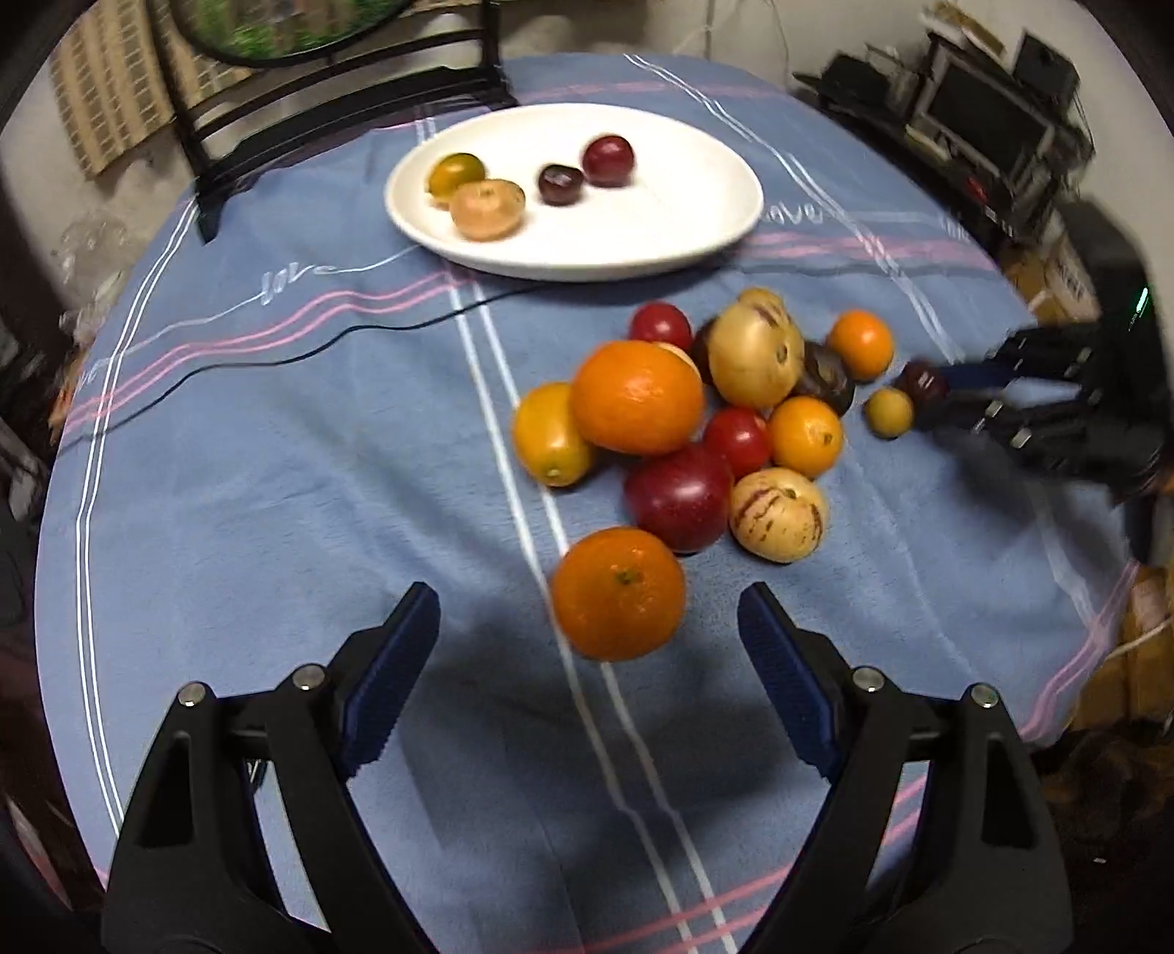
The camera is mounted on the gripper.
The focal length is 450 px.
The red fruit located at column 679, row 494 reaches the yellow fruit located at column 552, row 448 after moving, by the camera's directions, 4 centimetres left, 2 centimetres up and 1 centimetre forward.
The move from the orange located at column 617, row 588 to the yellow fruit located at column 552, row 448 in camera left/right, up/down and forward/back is 2 centimetres left, 4 centimetres up and 3 centimetres forward.
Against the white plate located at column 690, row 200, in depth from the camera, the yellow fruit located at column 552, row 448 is closer.
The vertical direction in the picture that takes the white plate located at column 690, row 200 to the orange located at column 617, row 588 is down.
